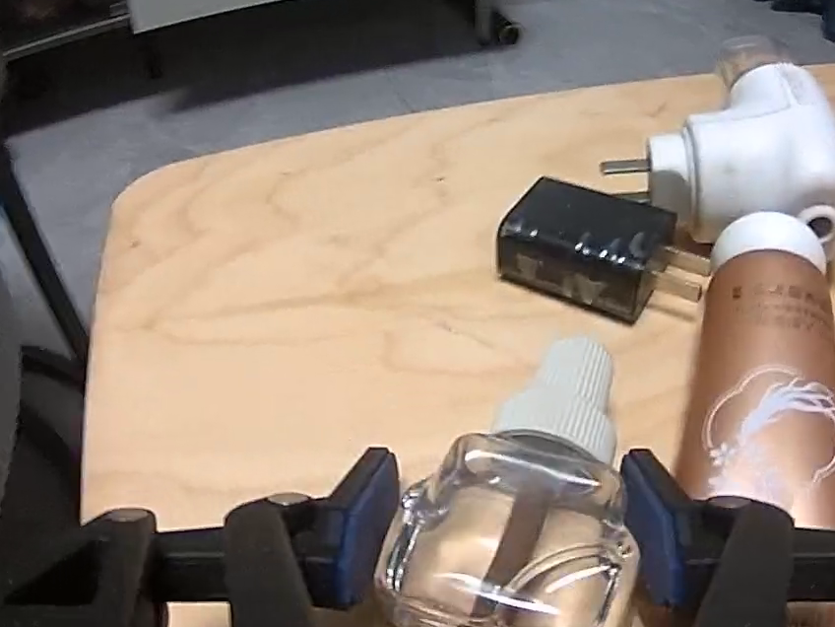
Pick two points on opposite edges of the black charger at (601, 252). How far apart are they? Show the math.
Real span ≈ 3.7 cm
Opposite edges: (582, 306), (623, 195)
Span in pixels = sqrt((623 - 582)^2 + (306 - 195)^2) = 118 px
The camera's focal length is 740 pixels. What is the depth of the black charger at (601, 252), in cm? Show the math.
Distance from the camera = focal length * real span / span in pixels = 740 * 3.7 / 118 = 23.2 cm
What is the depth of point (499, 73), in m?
1.231
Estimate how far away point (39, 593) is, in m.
0.071
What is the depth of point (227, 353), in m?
0.207
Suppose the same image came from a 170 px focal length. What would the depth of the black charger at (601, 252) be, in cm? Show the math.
Distance from the camera = focal length * real span / span in pixels = 170 * 3.7 / 118 = 5.3 cm
